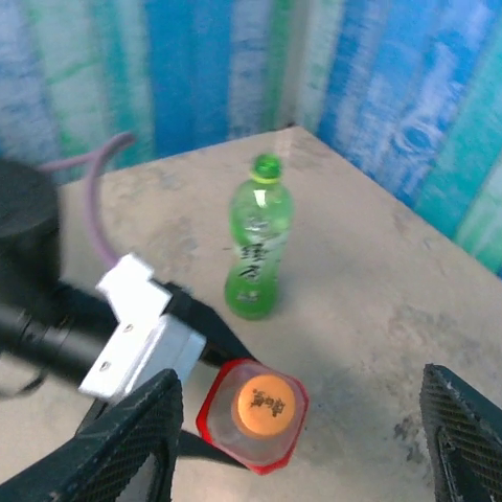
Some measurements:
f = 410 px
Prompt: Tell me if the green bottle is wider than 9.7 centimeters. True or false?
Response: False

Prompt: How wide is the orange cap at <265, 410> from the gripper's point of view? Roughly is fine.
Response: ~3 centimeters

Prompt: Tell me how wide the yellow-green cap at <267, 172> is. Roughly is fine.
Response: ~3 centimeters

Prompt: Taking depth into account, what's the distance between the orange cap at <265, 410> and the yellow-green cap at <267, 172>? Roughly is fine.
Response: ~25 centimeters

